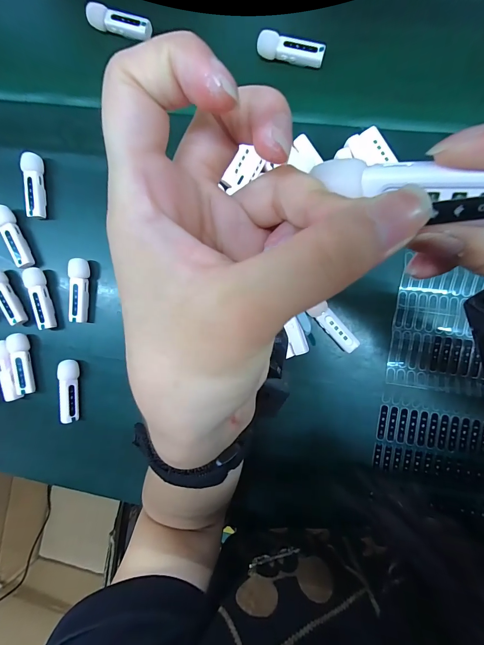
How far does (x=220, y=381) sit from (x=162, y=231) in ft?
0.14

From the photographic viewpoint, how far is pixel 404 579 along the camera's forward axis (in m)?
0.16

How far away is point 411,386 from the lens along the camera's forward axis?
27.6cm

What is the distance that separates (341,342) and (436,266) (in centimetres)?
17.9

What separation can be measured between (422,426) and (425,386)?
4.0 centimetres

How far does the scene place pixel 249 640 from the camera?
0.15 m

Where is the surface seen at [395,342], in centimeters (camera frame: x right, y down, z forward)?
(14.4, 1.8, 27.8)

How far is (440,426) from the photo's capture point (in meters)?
0.28

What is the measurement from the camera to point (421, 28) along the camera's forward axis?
268mm

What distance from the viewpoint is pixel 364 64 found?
28.1cm

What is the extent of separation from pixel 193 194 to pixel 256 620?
0.21m

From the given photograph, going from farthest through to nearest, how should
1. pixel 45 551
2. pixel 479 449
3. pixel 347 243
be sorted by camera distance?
1. pixel 45 551
2. pixel 479 449
3. pixel 347 243

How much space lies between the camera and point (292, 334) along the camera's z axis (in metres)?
0.27

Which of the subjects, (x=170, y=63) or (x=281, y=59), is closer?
(x=170, y=63)

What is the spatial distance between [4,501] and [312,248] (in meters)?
0.81

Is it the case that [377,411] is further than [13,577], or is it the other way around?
[13,577]

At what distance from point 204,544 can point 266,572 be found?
0.05 metres

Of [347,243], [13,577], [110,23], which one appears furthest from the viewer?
[13,577]

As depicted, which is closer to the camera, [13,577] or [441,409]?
[441,409]

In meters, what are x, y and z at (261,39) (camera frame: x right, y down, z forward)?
(0.018, -0.268, 0.282)

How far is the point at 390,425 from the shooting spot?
0.923 ft

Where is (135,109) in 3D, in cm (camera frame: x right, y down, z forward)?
(-2.8, -5.6, 7.8)

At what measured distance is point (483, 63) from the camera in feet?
0.90
